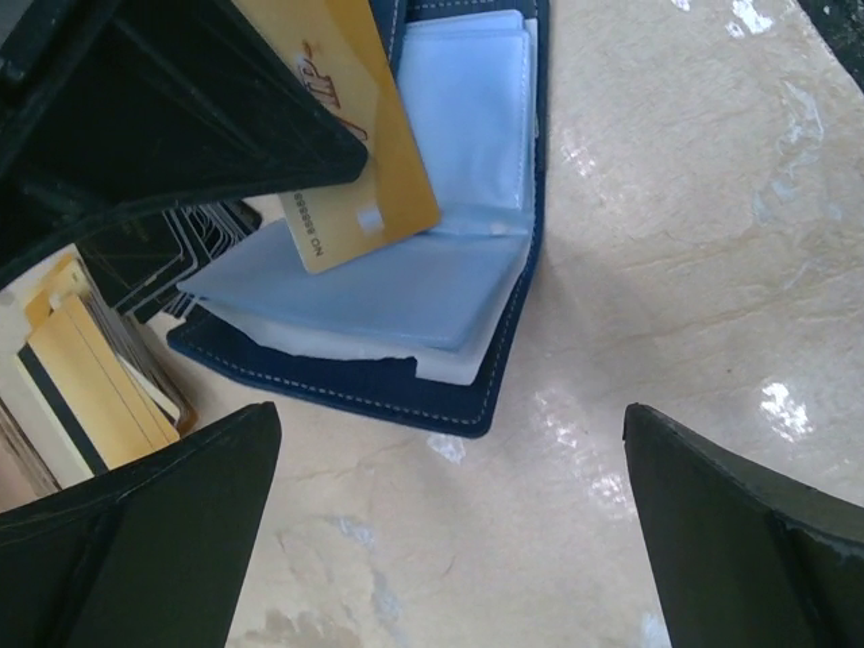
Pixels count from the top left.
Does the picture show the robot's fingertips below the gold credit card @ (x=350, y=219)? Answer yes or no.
yes
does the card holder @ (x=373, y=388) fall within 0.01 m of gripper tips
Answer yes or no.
no
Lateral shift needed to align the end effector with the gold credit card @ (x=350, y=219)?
left by 0.034 m
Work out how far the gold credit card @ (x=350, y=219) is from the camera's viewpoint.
roughly 0.189 m
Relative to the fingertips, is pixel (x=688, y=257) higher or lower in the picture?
higher
